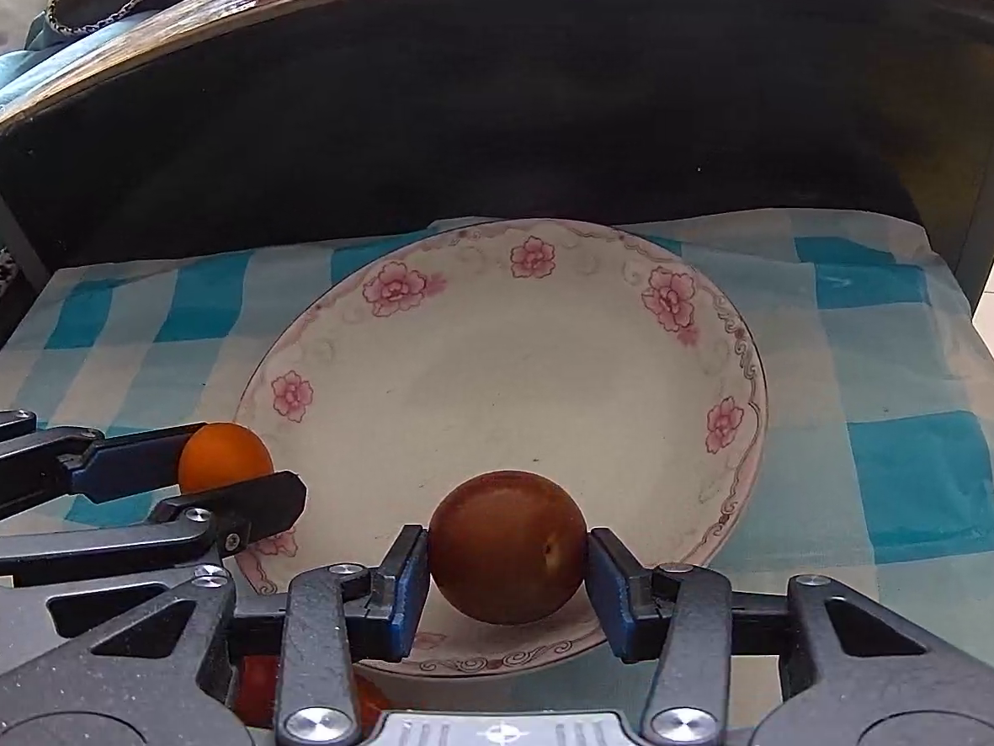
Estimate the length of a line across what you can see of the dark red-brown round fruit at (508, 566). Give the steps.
Actual size ≈ 3.4 cm
Edges: (508, 471), (508, 626)
Apparent size = 626 - 471 = 155 px
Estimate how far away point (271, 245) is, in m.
0.322
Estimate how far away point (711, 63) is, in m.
0.211
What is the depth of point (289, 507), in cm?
17.0
